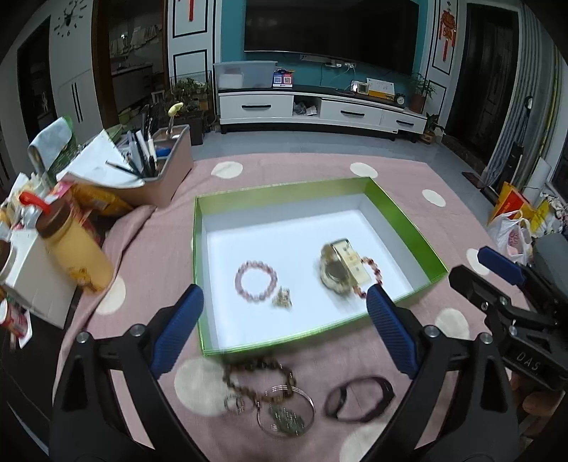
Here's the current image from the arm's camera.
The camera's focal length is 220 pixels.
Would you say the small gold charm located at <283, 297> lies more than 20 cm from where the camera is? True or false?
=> true
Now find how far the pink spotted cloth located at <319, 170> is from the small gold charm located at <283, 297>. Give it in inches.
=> Around 12.6 in.
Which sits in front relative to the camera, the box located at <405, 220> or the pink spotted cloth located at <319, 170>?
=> It's the box.
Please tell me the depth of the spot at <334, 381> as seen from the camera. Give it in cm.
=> The depth is 18.5 cm.
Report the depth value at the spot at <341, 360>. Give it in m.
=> 0.203 m or so.
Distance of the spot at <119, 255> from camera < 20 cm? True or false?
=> false
